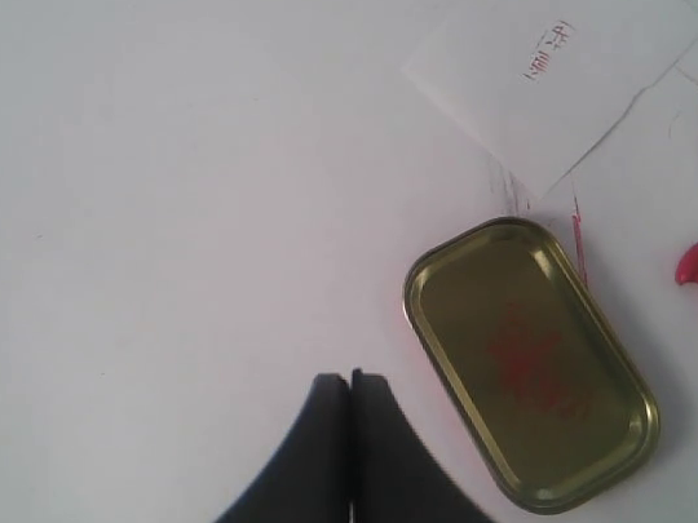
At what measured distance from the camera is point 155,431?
0.992 feet

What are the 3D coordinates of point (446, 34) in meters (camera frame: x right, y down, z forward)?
(0.054, -0.125, 0.350)

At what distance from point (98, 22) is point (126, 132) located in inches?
2.68

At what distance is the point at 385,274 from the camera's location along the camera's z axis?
12.65 inches

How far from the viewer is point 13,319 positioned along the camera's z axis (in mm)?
312

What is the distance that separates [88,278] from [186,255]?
0.049 meters

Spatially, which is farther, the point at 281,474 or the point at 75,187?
the point at 75,187

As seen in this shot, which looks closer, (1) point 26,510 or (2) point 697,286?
(1) point 26,510

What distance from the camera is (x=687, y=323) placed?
31.9 centimetres

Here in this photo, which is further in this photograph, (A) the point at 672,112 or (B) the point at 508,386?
(A) the point at 672,112

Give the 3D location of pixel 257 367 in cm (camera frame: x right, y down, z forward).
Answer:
(-4.4, 5.2, 31.0)

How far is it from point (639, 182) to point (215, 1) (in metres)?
0.249

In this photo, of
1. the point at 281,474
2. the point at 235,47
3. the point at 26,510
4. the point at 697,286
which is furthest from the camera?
the point at 235,47

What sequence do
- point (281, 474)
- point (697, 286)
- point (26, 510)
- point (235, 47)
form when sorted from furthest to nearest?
point (235, 47) → point (697, 286) → point (26, 510) → point (281, 474)

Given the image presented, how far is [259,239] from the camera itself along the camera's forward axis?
0.324m

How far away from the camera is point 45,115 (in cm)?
33.7

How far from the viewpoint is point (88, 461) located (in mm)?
299

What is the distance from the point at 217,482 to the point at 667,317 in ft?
0.760

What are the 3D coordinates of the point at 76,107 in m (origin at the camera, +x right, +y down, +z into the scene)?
(-0.145, -0.082, 0.338)

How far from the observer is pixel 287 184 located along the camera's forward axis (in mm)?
332

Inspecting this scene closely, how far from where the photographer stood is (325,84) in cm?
34.5

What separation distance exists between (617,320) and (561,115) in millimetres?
111

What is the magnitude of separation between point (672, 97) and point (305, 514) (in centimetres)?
34.4
